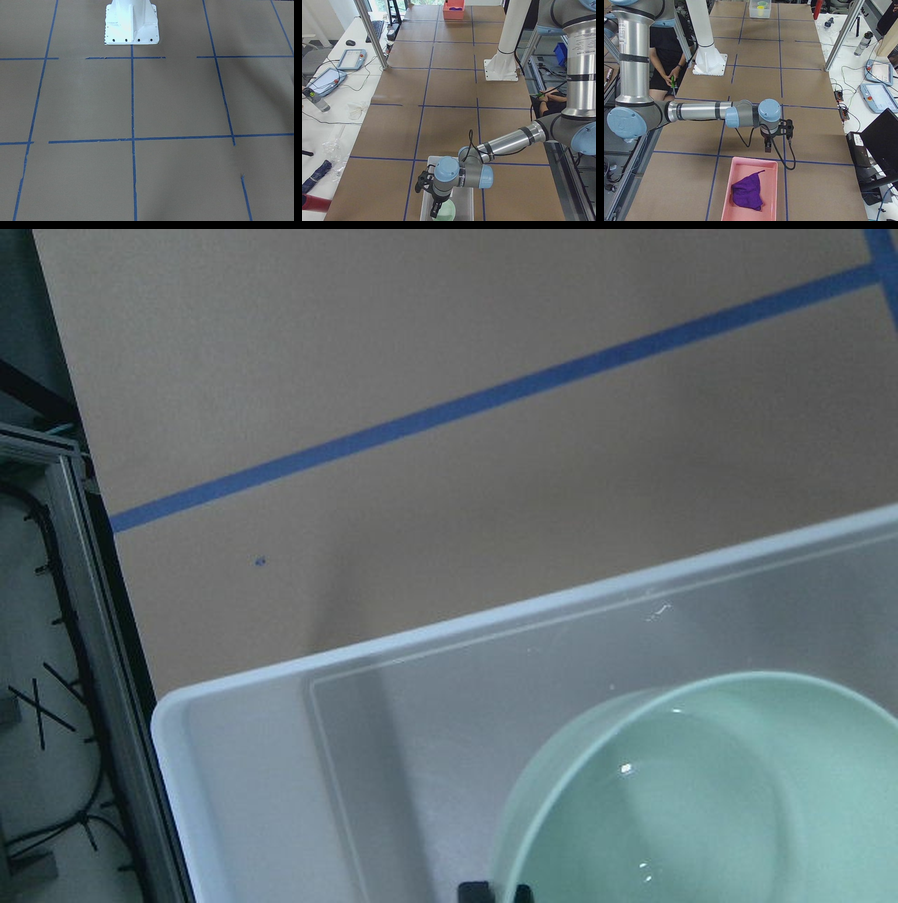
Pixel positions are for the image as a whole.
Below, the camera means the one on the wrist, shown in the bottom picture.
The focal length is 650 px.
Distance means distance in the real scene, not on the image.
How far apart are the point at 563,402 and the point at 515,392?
22 millimetres

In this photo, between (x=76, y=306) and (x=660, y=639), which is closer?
(x=660, y=639)

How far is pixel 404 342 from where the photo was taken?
0.312m

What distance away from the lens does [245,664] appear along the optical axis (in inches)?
13.11

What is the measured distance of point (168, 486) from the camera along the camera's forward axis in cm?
34.9

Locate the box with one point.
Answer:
(212, 713)

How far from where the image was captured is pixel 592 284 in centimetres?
28.7

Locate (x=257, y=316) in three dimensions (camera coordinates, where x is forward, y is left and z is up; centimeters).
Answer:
(33.6, 9.9, 13.0)

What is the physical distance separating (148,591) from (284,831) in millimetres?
145

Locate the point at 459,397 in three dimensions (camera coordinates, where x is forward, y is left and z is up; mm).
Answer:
(303, -5, 80)

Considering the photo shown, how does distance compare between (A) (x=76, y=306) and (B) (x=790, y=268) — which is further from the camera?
(A) (x=76, y=306)

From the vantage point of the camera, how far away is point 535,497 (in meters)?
0.293

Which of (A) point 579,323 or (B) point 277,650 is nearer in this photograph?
(A) point 579,323

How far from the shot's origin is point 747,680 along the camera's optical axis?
0.193 meters

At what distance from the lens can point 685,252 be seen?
27.6 centimetres

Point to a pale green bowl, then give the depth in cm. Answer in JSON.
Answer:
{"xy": [703, 789], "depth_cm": 22.0}

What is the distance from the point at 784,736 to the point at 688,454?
0.123 meters

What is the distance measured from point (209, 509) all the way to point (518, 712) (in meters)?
0.189

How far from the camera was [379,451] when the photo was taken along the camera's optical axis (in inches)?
12.38
